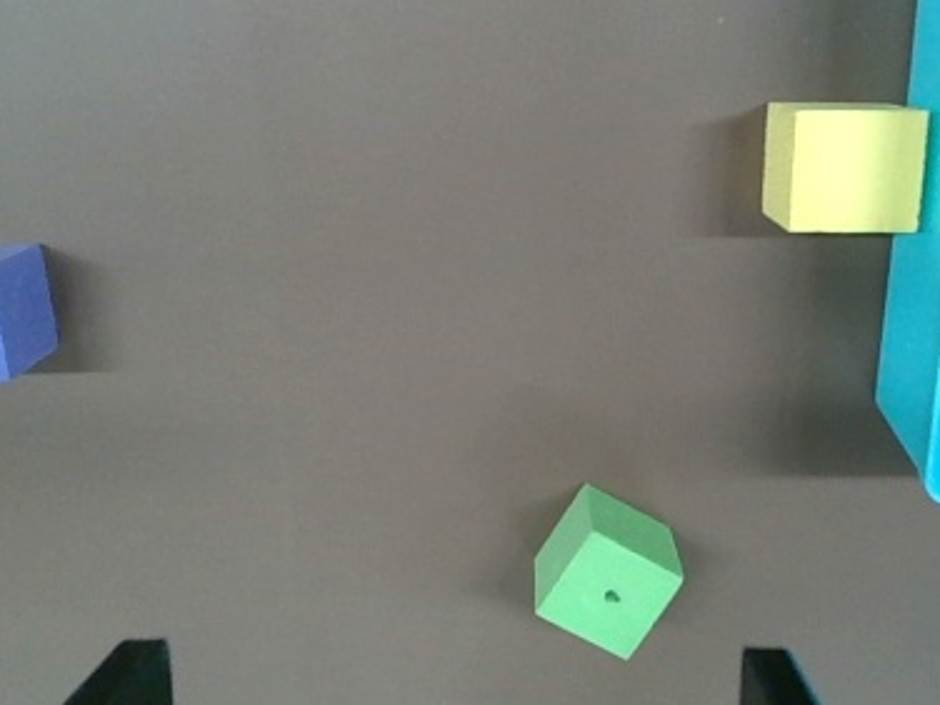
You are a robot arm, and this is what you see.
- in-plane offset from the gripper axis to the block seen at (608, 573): 5.8 cm to the right and 12.2 cm down
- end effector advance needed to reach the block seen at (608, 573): 35.2 cm
